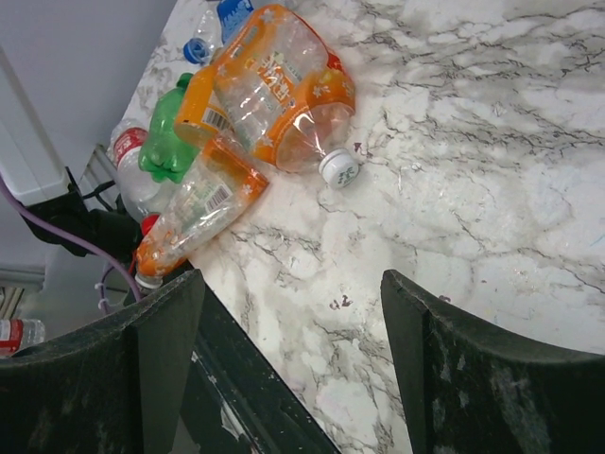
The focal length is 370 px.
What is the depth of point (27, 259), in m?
0.738
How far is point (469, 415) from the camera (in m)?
0.069
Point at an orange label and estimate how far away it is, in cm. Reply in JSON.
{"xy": [252, 54], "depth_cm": 36.8}
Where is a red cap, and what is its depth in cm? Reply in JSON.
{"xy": [147, 222], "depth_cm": 44.8}
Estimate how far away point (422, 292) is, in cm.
11.3
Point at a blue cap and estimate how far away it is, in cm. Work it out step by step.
Location: (196, 51)
Edge pixels: (183, 51), (209, 51)
Span in the image = 209 − 183 = 26 px
True span ≈ 3.5 cm
Depth = focal length × true span ÷ span in the image = 370 × 3.5 ÷ 26 = 49.8 cm
